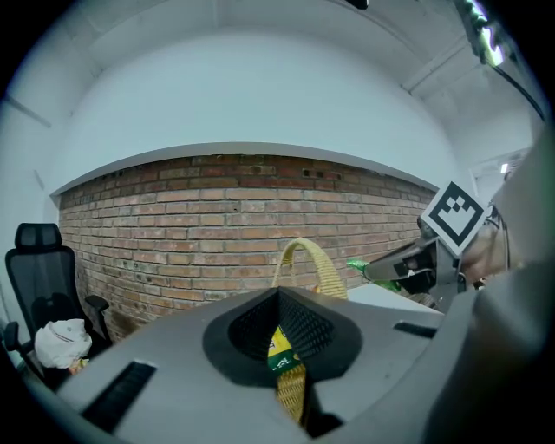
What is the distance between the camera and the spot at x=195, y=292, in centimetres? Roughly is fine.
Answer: approximately 52 centimetres
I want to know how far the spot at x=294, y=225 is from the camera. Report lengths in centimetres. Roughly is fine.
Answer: approximately 61 centimetres
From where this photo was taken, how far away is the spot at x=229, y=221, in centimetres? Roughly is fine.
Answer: approximately 56 centimetres
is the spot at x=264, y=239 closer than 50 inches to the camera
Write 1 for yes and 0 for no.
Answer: 1
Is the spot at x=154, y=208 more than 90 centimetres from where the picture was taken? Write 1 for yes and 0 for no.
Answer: 0
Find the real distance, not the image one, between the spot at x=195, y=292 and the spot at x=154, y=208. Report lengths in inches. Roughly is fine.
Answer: approximately 18 inches
